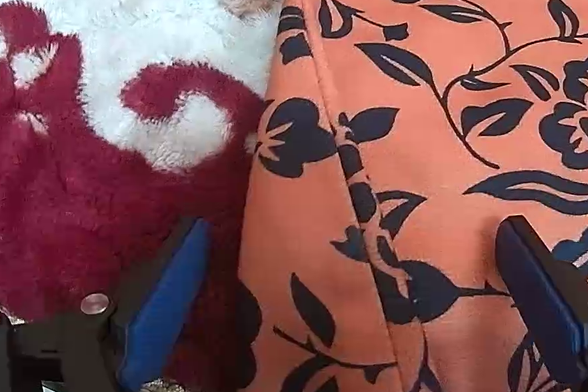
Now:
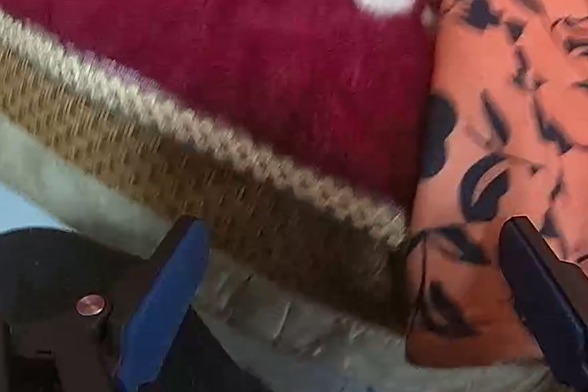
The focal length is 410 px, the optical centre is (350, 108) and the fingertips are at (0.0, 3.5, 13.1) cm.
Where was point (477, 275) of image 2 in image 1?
out of view
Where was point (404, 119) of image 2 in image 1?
[222, 304]
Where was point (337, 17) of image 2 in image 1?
[126, 194]
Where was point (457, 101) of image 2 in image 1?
[259, 296]
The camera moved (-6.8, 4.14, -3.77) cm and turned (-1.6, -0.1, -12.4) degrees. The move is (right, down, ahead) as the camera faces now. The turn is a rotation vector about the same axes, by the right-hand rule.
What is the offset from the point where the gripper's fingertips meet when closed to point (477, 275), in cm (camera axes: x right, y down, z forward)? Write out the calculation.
In image 1: out of view, so can't triangulate
Depth ~ 11.3 cm
Right of the camera ~ 3.9 cm
Down from the camera ~ 5.1 cm
Offset = (right, down, depth) - fingertips = (3.9, 5.1, 11.3) - (0.0, 3.5, 13.1) = (3.9, 1.6, -1.8) cm
Would closing now pinch that exact spot? maybe
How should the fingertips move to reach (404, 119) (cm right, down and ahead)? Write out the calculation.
In image 1: (222, 304)
Lens distortion: too large to triangulate
Depth ~ 14.2 cm
Right of the camera = (x - centre x) * depth / focal length = (404 - 350) * 14.2 / 410 = 1.9 cm
Down from the camera = (y - centre y) * depth / focal length = (119 - 108) * 14.2 / 410 = 0.4 cm
Offset = (right, down, depth) - fingertips = (1.9, 0.4, 14.2) - (0.0, 3.5, 13.1) = (1.9, -3.1, 1.1) cm
Would closing now pinch that exact spot? no
